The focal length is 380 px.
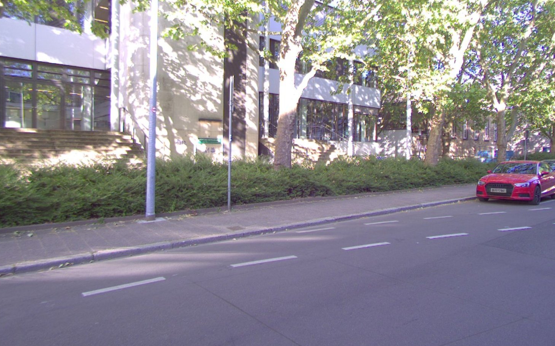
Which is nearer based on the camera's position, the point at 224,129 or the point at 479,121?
the point at 224,129

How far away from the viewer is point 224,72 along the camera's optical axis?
18423 millimetres

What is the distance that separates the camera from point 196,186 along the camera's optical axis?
9.24 meters

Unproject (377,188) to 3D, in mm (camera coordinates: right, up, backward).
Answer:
(3606, -538, -13561)

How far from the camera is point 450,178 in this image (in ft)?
55.8

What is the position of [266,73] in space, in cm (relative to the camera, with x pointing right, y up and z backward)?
(-63, 544, -2117)

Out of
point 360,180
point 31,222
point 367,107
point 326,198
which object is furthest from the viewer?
point 367,107

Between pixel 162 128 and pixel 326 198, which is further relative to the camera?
pixel 162 128

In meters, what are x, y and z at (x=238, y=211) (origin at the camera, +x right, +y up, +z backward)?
(-0.96, -0.89, -9.29)

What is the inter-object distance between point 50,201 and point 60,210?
10.1 inches

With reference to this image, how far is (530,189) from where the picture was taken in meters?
11.8

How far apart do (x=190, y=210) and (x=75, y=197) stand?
94.5 inches

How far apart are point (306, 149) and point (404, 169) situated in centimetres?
682

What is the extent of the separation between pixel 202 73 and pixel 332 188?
919 cm

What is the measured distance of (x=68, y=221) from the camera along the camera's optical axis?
7.25 metres

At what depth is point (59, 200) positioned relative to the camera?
7448mm

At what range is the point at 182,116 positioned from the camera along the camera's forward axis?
17094 mm

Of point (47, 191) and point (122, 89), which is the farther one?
point (122, 89)

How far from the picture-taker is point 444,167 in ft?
56.5

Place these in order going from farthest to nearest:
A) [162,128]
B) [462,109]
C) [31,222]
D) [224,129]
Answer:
[462,109] > [224,129] > [162,128] > [31,222]

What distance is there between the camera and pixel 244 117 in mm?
19265

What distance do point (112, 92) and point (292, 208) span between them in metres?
10.6

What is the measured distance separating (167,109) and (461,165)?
48.9 ft
